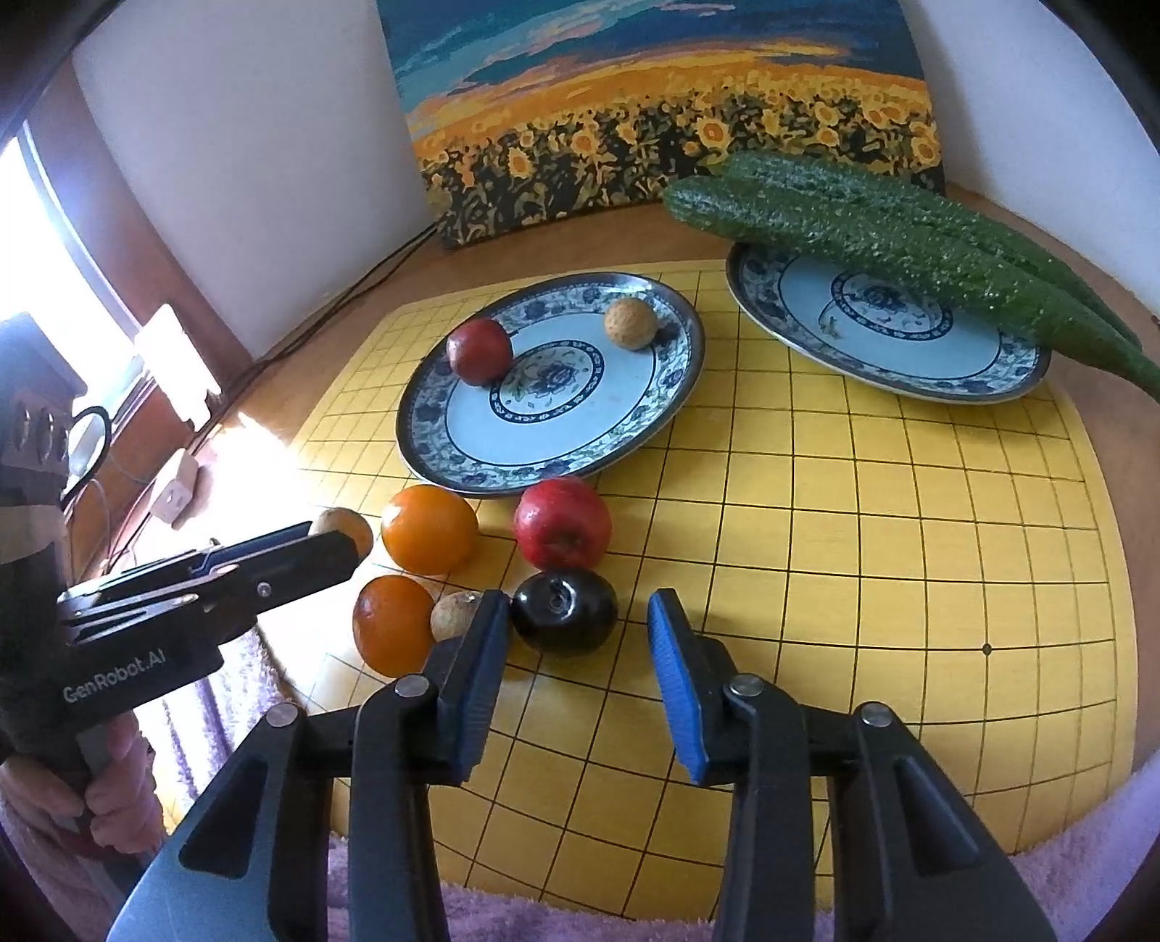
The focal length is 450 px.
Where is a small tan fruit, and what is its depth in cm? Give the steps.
Position in the image: (630, 322)
Opposite edges: (606, 311), (654, 335)
Size in pixels = sqrt((654 - 606)^2 + (335 - 311)^2) = 54 px
Physical size ≈ 2.4 cm
Depth = focal length * physical size / size in pixels = 450 * 2.4 / 54 = 20.0 cm
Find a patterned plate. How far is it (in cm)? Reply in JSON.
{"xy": [578, 400], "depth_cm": 18.9}
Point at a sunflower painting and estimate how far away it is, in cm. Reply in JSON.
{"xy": [541, 109], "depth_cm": 28.7}
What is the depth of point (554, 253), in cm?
30.9
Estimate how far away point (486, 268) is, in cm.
33.4
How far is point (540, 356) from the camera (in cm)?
21.7
